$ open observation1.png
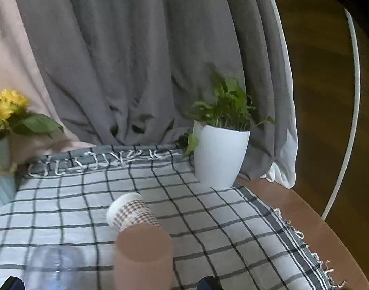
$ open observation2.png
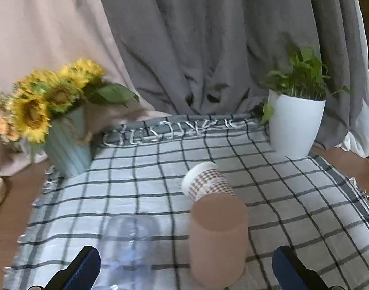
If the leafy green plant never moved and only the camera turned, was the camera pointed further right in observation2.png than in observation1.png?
no
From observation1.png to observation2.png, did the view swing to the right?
no
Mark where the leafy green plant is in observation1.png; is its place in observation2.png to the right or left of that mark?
right
